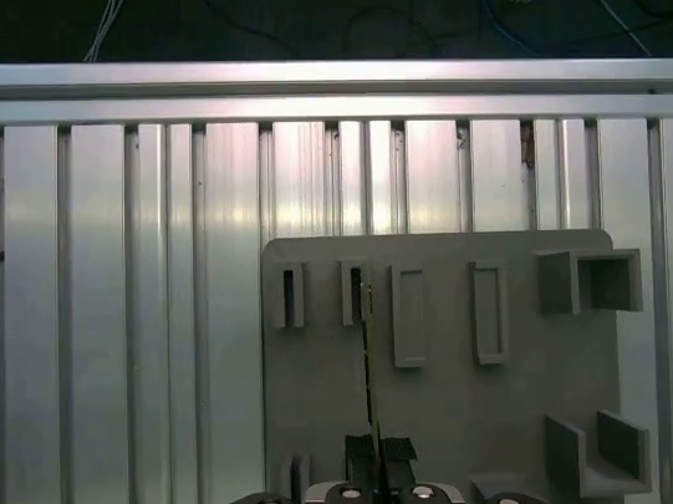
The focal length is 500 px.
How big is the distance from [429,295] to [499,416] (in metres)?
0.08

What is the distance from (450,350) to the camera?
0.28m

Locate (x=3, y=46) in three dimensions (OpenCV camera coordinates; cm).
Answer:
(-77.9, -48.0, 116.6)

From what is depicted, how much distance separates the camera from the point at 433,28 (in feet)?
3.88

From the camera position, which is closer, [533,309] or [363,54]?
[533,309]

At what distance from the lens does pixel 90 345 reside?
0.29 metres

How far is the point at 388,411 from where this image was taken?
28.0cm

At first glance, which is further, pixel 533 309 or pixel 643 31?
pixel 643 31

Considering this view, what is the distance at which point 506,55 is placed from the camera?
1184 mm

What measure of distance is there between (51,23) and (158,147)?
1141 mm

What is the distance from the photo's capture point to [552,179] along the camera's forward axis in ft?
0.98

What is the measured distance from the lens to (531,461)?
0.28m

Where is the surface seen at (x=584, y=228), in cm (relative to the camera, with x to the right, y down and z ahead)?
(15.0, -1.4, 29.5)

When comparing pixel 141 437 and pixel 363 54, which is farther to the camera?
pixel 363 54

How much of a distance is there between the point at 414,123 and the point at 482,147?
0.142 feet

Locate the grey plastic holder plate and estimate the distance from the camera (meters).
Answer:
(458, 416), 0.280 meters

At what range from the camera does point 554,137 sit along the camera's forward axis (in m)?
0.30

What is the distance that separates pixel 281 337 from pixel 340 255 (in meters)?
0.06
